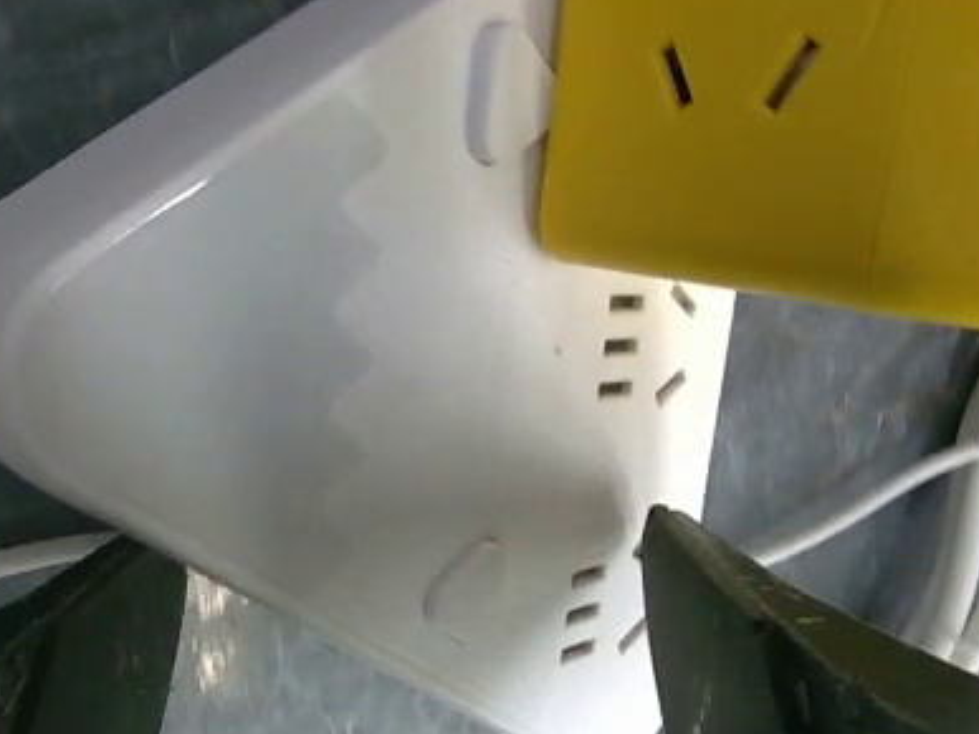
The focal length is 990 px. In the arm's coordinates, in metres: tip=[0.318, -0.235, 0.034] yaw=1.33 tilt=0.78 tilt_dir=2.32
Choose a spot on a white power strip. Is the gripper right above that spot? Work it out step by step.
White power strip: pixel (277, 335)
Going straight down, the gripper lands at: (413, 540)
Error right in the picture ≈ -0.027 m
Error up in the picture ≈ 0.037 m
Picture right, in the arm's axes = (cos(yaw), sin(yaw)) = (cos(1.33), sin(1.33)) = (0.238, 0.971)
Picture up, in the arm's axes = (-sin(yaw), cos(yaw)) = (-0.971, 0.238)
Move = error right * picture right + error up * picture up = -0.027 * (0.238, 0.971) + 0.037 * (-0.971, 0.238) = (-0.042, -0.017) m
Target = tip + move = (0.318, -0.235) + (-0.042, -0.017) = (0.276, -0.252) m
Distance to move = sqrt((-0.042)^2 + (-0.017)^2) = 0.045 m
Lined up (within 0.02 m)? 0.045 >= 0.02, so no
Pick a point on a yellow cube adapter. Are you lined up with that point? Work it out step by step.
Yellow cube adapter: pixel (891, 51)
Going straight down, the gripper lands at: (413, 540)
Error right in the picture ≈ 0.021 m
Error up in the picture ≈ 0.066 m
Picture right, in the arm's axes = (cos(yaw), sin(yaw)) = (cos(1.33), sin(1.33)) = (0.238, 0.971)
Picture up, in the arm's axes = (-sin(yaw), cos(yaw)) = (-0.971, 0.238)
Move = error right * picture right + error up * picture up = 0.021 * (0.238, 0.971) + 0.066 * (-0.971, 0.238) = (-0.059, 0.036) m
Target = tip + move = (0.318, -0.235) + (-0.059, 0.036) = (0.259, -0.199) m
Distance to move = sqrt((-0.059)^2 + 0.036^2) = 0.069 m
Lined up (within 0.02 m)? 0.069 >= 0.02, so no
